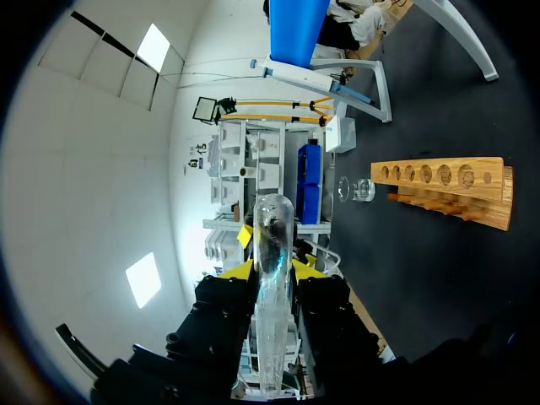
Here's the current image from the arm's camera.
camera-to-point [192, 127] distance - 2304 millimeters
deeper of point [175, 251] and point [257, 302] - Point [175, 251]
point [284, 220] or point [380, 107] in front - Point [284, 220]
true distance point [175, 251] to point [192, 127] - 2013 millimeters
